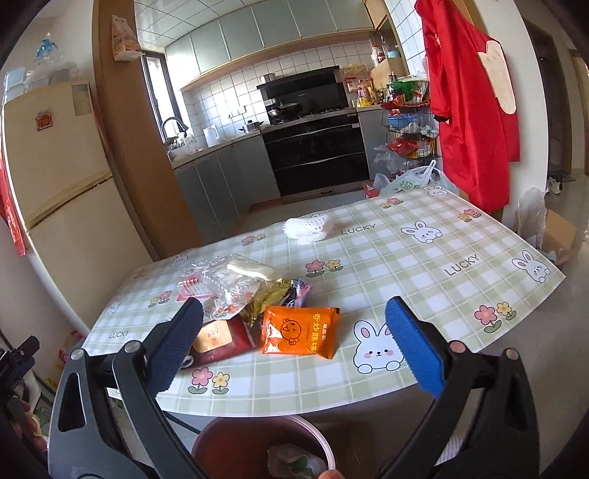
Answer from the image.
Straight-line distance, the point at x=170, y=210 to the point at x=395, y=346? I need it in cm. Just the number. 111.6
How far back from the black stove at pixel x=317, y=147 is the point at x=196, y=148 along the optical axis? I need it in cm. Just the number. 39.5
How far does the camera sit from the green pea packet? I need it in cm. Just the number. Not in view
Point to the orange snack packet, then give the depth in cm. x=299, y=334, 31.5 centimetres
Distance from camera: which is greater, the point at x=334, y=58 or the red apron? point at x=334, y=58
Estimate the camera's range to the point at x=232, y=288. I need it in cm. Just the number. 36.7
